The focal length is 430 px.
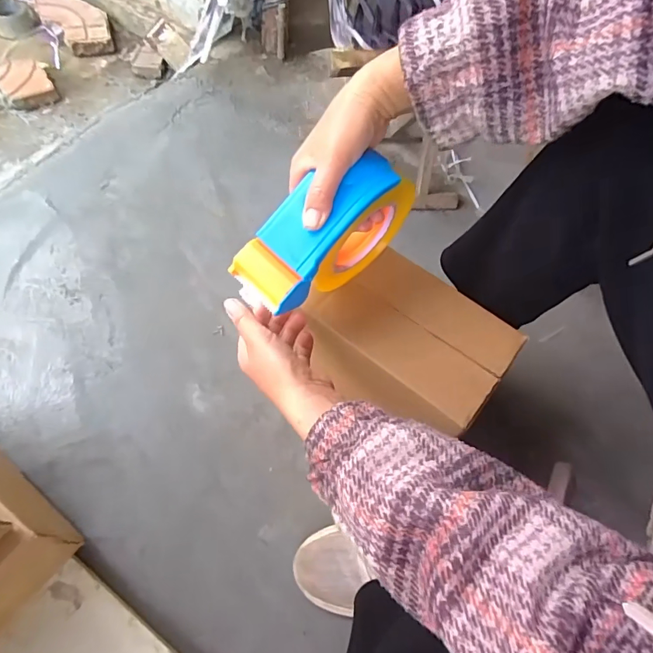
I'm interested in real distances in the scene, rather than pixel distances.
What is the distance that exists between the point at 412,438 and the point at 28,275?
0.684m

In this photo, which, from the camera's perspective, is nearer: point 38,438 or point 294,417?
point 294,417

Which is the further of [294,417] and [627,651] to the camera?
[294,417]

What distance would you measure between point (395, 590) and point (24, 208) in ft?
2.691

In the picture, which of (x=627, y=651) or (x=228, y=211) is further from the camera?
(x=228, y=211)

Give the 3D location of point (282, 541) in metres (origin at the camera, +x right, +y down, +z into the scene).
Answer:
(-0.058, 0.280, 0.550)

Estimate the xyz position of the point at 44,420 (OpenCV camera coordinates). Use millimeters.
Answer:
(-389, 131, 582)

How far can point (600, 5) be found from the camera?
275 millimetres

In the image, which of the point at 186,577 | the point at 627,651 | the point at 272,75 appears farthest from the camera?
the point at 272,75

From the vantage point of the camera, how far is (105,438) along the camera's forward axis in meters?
0.576

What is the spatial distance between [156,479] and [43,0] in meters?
1.124

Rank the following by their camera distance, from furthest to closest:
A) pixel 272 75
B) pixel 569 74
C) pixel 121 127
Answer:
pixel 272 75 → pixel 121 127 → pixel 569 74

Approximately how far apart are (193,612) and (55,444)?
0.283m

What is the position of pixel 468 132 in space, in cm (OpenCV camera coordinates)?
(11.2, -15.3, 35.8)

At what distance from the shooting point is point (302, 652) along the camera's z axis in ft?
1.581

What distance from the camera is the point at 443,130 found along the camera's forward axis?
0.355 metres

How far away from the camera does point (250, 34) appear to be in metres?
0.992

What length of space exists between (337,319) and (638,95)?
0.285m

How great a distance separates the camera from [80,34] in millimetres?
987

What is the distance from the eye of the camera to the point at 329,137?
35.1 cm

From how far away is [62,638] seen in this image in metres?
0.465

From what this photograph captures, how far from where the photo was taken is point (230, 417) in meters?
0.616

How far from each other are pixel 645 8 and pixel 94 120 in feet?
3.064
